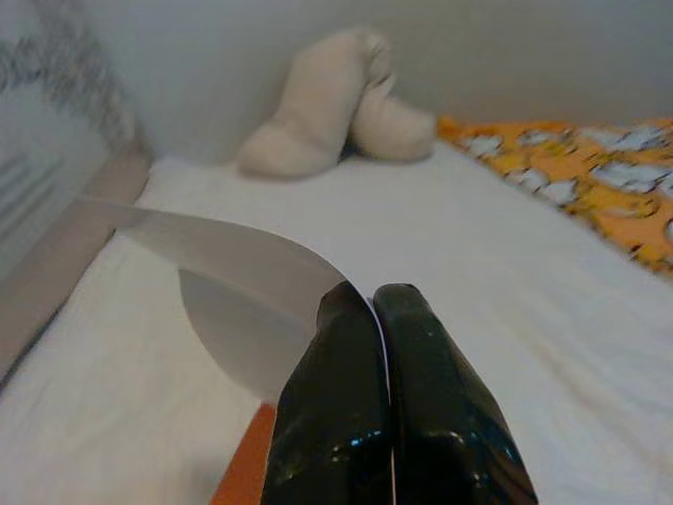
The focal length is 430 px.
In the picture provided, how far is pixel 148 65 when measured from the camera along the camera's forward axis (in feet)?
3.105

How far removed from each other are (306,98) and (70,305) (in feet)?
2.015

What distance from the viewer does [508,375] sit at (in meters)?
0.433

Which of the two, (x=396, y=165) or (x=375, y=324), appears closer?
(x=375, y=324)

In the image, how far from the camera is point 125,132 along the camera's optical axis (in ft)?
2.959

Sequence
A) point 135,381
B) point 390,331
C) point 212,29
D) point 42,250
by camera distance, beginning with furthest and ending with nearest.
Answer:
point 212,29 > point 42,250 > point 135,381 > point 390,331

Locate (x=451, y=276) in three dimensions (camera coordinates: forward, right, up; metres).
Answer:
(0.590, 0.158, -0.032)

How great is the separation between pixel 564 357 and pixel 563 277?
16.1 cm

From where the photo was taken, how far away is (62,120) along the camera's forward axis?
686mm

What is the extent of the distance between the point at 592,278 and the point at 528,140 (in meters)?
0.603

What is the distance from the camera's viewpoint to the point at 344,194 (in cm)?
84.6

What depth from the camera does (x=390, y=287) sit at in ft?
0.302

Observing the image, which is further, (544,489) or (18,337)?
(18,337)

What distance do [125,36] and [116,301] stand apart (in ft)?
2.137

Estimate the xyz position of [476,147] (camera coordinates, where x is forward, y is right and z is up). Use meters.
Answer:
(1.033, 0.338, 0.255)

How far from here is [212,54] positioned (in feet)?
3.133

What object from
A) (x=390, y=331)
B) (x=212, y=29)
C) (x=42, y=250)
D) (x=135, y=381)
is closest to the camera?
(x=390, y=331)

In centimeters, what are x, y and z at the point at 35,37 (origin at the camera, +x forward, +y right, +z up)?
(67.4, -47.8, 34.1)

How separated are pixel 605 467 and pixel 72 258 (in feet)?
2.187

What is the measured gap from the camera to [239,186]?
2.951 feet

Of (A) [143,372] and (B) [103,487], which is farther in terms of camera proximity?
(A) [143,372]

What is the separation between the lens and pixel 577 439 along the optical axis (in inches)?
14.48

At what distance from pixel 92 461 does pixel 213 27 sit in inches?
34.46
